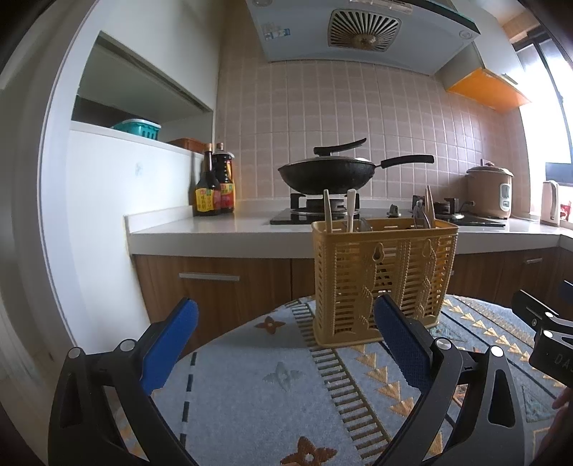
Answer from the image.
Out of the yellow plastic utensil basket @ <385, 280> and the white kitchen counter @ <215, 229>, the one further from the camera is the white kitchen counter.
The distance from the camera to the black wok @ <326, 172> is 56.3 cm.
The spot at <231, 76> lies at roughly 86.8 cm from the camera.
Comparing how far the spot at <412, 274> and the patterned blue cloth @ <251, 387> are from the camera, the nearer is the patterned blue cloth @ <251, 387>.
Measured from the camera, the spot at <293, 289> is 43.3 cm away.
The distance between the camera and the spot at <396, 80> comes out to 79.7 cm.
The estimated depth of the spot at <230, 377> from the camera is 20.0 cm.
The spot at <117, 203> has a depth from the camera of 40.0 cm.
